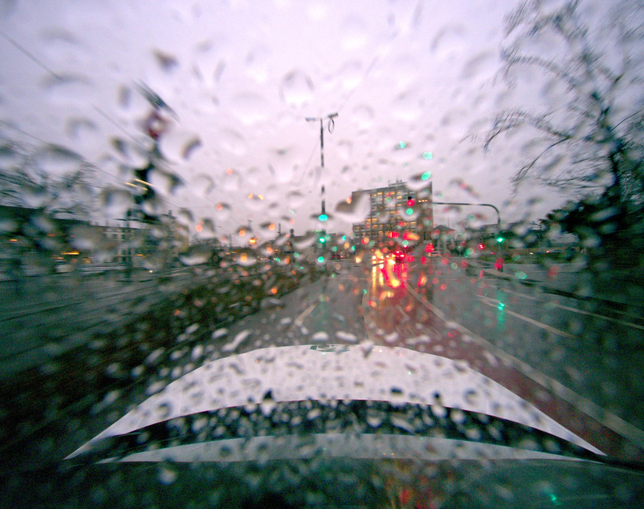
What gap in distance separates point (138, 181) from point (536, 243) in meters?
93.7

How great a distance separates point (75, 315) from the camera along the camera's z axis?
9.37 feet

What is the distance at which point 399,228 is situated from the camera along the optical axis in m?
66.1

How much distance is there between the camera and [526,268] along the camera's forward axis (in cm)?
1988

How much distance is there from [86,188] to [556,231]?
2282 centimetres

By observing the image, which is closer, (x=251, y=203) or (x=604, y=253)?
(x=604, y=253)

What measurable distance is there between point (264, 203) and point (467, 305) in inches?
809

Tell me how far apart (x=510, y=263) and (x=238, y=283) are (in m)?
29.5

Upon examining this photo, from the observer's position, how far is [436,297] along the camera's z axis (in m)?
8.31

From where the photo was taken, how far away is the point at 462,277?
52929 mm

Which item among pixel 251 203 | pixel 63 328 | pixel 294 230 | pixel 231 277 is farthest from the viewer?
pixel 294 230

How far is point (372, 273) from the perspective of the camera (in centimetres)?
2808

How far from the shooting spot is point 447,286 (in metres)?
53.8

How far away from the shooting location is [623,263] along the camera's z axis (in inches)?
459

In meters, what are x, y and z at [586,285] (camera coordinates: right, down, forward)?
(10.70, 1.33, 9.91)

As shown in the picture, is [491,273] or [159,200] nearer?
[159,200]

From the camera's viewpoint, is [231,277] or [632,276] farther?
[632,276]

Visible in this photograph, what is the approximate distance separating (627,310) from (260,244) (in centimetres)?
2306

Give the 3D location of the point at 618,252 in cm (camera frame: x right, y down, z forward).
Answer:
(1457, -2, 1204)

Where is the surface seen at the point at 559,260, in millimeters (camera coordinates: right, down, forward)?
(26131, 813, 27057)

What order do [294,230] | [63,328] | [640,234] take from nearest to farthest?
1. [63,328]
2. [640,234]
3. [294,230]

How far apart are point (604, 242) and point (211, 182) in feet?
64.4

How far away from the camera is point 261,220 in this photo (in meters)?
23.9
